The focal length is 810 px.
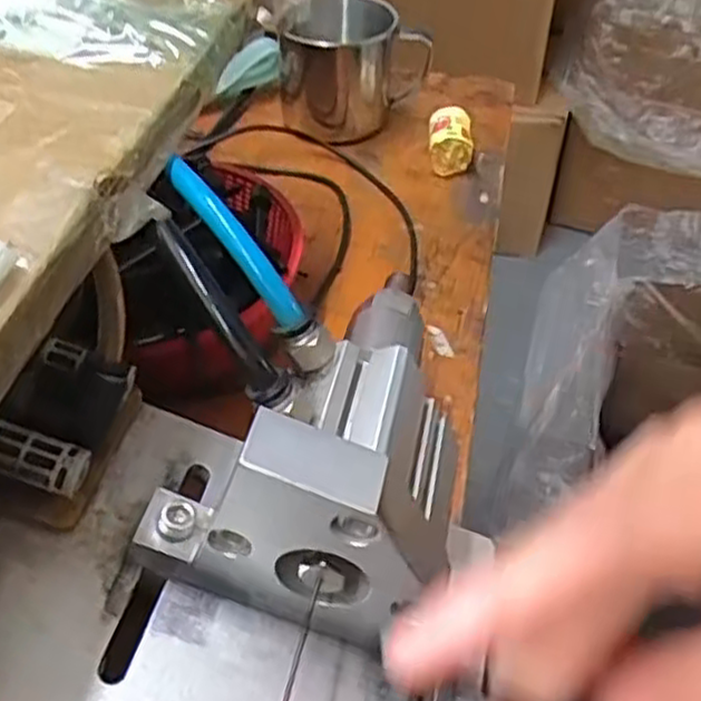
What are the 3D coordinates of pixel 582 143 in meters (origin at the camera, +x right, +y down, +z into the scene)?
(0.424, -0.379, 1.467)

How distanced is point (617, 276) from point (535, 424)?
0.809 feet

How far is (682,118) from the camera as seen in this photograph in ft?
4.594

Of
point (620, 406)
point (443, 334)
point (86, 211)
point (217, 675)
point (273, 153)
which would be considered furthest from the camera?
point (620, 406)

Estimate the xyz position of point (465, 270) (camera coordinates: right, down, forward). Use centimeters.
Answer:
(6.0, -4.2, 42.4)

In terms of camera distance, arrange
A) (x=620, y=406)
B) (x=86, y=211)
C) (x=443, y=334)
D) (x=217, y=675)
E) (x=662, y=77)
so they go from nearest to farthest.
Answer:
(x=86, y=211), (x=217, y=675), (x=443, y=334), (x=620, y=406), (x=662, y=77)

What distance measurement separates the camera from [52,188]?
0.210 m

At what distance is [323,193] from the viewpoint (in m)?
0.468

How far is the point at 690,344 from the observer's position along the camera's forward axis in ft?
2.973

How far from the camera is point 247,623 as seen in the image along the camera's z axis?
244 millimetres

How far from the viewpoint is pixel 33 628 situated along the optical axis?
224 mm

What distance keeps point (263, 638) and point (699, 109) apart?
54.69 inches

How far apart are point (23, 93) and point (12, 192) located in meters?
0.054

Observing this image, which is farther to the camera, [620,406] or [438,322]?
[620,406]

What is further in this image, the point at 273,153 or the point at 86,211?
the point at 273,153

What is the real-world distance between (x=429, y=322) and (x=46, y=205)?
0.733ft

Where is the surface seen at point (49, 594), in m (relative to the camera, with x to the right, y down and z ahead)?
(-0.086, 0.070, 0.231)

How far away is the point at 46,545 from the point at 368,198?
28.2cm

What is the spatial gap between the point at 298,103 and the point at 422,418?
304mm

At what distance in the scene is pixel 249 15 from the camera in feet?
1.017

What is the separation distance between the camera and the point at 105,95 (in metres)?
0.250

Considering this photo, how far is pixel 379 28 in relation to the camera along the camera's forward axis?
49.0cm

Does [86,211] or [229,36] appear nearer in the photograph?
[86,211]
